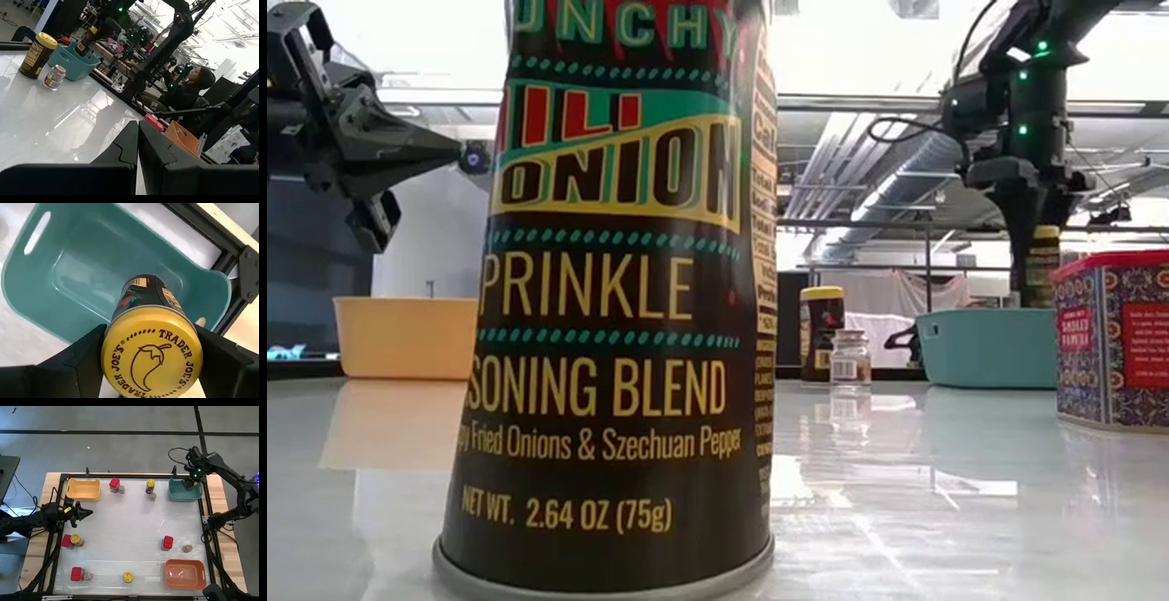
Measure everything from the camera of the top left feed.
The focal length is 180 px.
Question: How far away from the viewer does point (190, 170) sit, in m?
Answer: about 0.04 metres

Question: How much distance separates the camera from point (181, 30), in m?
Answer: about 0.67 metres

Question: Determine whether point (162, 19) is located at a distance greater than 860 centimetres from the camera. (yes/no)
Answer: no

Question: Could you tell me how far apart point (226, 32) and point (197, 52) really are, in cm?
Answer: about 73 centimetres

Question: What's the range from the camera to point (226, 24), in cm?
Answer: about 397 centimetres

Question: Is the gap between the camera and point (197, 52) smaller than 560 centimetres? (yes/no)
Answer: yes

